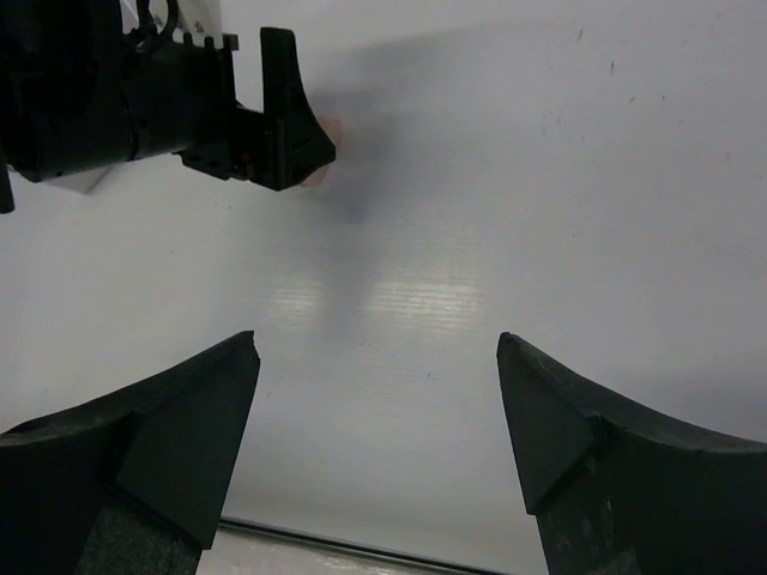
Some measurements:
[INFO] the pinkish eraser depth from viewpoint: 41.4 centimeters
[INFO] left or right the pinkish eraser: Left
